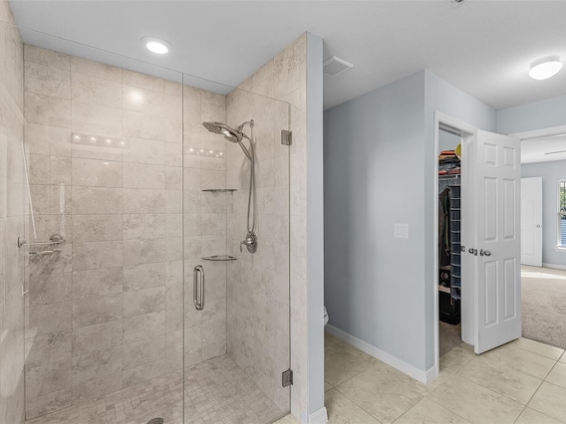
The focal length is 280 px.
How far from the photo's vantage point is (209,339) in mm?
1758

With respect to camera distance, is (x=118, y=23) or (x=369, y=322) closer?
(x=118, y=23)

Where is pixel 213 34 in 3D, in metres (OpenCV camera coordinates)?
(-0.44, -1.14, 1.82)

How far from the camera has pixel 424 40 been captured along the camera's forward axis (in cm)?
186

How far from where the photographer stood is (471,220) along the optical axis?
8.85ft

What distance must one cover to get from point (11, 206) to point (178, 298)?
2.99 ft

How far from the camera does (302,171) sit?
181 centimetres

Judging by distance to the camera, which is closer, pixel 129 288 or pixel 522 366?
pixel 129 288

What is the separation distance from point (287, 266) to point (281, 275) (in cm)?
7

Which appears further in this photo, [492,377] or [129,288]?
[492,377]

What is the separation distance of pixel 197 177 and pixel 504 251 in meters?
3.05

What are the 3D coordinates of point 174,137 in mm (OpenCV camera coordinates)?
(-651, -449, 1735)

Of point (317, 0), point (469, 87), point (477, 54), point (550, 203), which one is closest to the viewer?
point (317, 0)

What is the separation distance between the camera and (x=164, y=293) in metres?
1.77

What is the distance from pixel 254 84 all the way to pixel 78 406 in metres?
2.41

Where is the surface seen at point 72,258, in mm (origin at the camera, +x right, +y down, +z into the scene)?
(-1170, 258, 1620)

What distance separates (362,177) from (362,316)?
53.8 inches

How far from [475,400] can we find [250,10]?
9.68ft

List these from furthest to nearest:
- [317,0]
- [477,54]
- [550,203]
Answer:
1. [550,203]
2. [477,54]
3. [317,0]

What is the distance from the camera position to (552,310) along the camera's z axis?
3659 millimetres

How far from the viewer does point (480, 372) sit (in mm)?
2296

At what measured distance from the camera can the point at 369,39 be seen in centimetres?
185

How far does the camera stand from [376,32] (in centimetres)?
178
